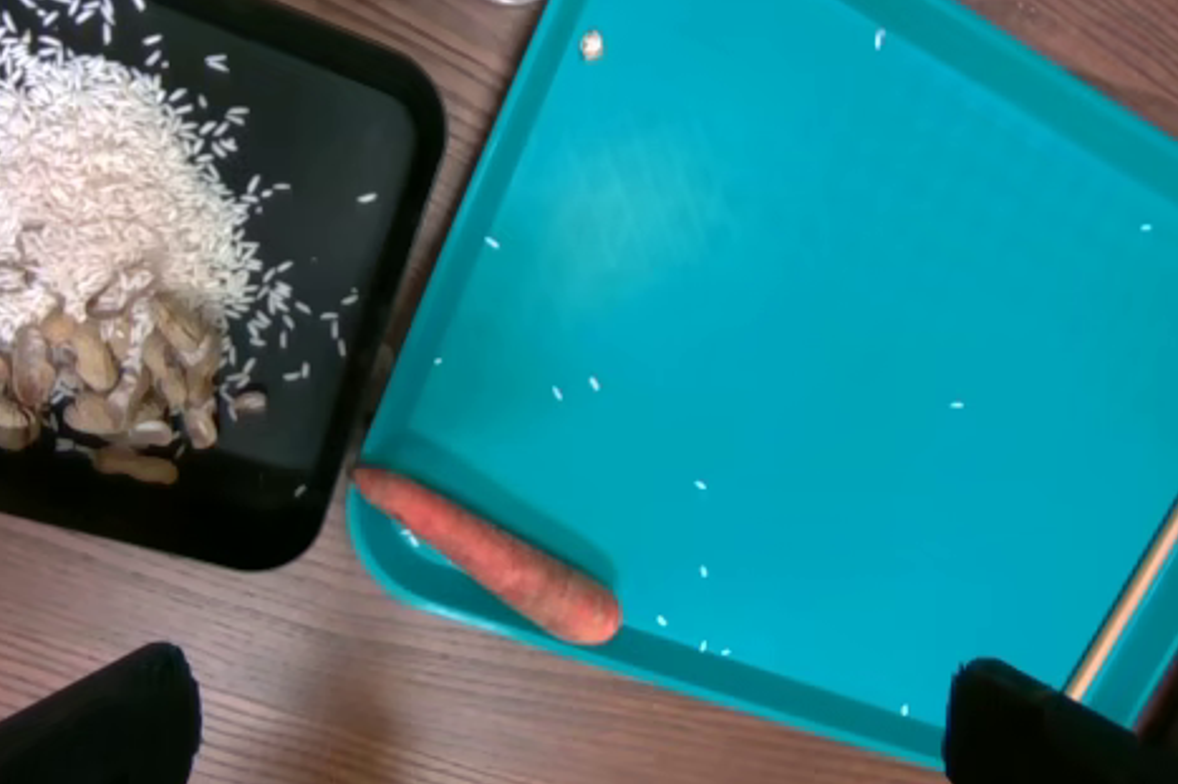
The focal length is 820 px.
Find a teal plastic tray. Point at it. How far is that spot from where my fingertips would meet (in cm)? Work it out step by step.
Where the fingertips would meet: pixel (567, 690), depth ~ 9.5 cm
Teal plastic tray: pixel (861, 308), depth ~ 34.7 cm
Ahead = object depth - fingertip depth = 34.7 - 9.5 = 25.2 cm
Right of the fingertips ~ 12.2 cm
Down from the fingertips ~ -7.3 cm
Total distance = sqrt(ahead**2 + right**2 + down**2) = sqrt(25.2**2 + 12.2**2 + (-7.3)**2) = 28.9 cm
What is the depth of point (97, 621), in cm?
32.3
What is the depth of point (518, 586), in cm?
32.1
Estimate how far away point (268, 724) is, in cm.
34.8
